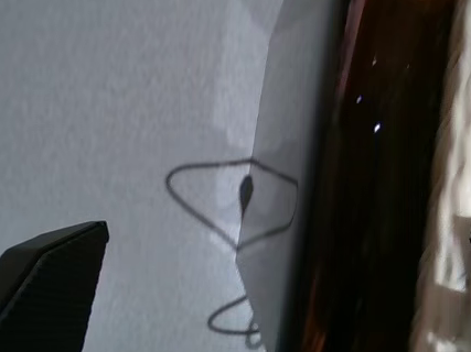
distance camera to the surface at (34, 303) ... 7.6 cm
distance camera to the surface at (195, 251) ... 55.3 cm
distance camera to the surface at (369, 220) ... 15.8 cm
